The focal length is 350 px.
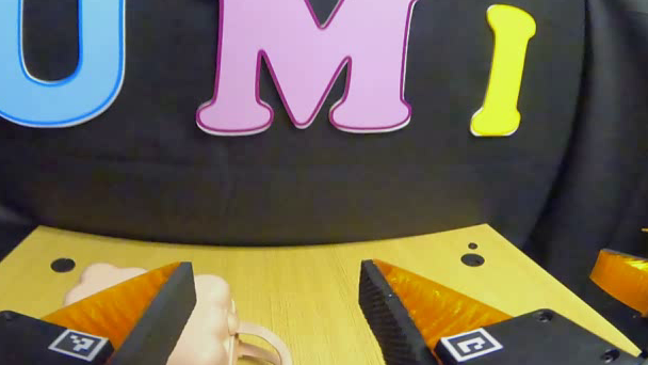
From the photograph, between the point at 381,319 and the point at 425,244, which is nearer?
the point at 381,319

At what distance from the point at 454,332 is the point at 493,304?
59.3cm

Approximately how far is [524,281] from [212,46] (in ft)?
2.492

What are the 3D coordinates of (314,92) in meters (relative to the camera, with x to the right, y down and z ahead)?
(-0.012, -0.140, 0.463)

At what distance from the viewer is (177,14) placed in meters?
0.361

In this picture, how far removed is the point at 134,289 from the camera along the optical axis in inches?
4.27

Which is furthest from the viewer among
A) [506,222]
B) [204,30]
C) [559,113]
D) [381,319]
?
[506,222]

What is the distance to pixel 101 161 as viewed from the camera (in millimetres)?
468

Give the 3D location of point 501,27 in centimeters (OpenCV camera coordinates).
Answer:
(32.9, -29.0, 50.0)

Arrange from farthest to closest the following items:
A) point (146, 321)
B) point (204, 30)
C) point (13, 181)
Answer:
point (13, 181), point (204, 30), point (146, 321)

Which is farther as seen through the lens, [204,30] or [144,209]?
[144,209]

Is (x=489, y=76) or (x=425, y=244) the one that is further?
(x=425, y=244)

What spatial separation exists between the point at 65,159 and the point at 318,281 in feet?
1.645

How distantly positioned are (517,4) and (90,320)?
730 millimetres

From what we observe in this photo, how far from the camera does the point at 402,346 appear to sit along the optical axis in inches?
3.63

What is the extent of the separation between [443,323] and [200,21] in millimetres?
441

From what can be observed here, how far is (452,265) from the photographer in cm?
67.9

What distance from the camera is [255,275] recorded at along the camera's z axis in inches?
24.26

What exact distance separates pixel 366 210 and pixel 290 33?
0.381 metres

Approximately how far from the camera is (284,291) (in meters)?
0.586

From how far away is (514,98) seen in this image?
1.912ft

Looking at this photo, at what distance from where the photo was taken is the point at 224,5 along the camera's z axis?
36.9 cm

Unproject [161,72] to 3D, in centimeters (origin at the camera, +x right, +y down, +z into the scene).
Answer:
(-21.6, -15.9, 40.0)
